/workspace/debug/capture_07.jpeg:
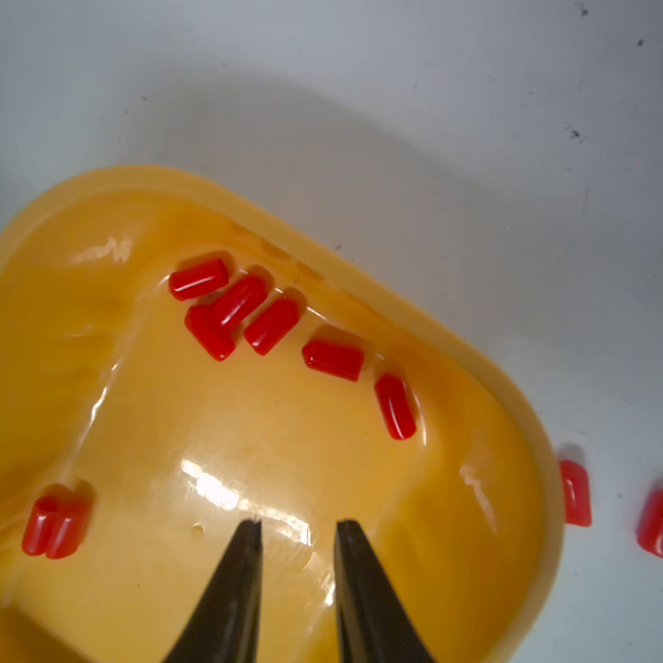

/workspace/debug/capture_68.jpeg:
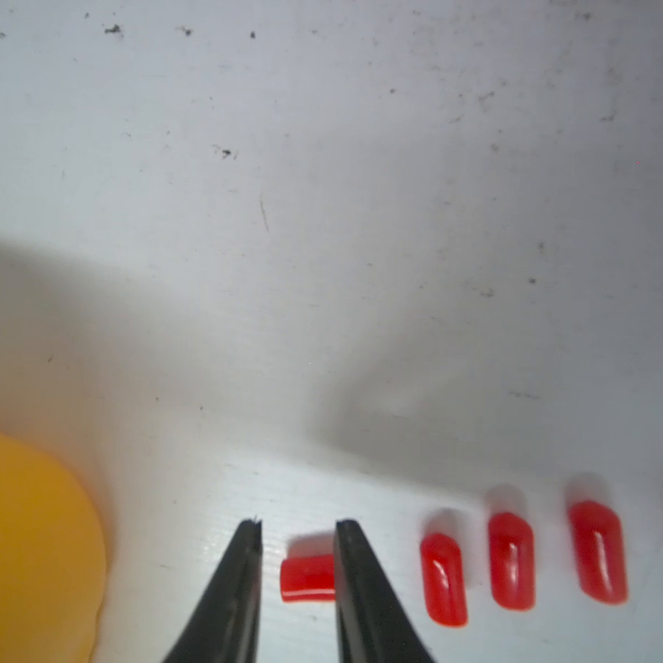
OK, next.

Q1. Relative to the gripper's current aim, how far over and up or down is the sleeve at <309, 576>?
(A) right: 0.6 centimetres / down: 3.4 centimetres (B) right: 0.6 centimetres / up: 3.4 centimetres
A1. A

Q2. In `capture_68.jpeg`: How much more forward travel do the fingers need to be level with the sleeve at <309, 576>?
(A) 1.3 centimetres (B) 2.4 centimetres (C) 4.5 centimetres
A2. A

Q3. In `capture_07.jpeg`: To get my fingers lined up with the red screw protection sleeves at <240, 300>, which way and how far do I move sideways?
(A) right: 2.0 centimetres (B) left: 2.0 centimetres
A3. B

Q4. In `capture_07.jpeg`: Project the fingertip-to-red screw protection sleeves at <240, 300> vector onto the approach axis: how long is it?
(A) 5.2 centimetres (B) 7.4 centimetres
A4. B

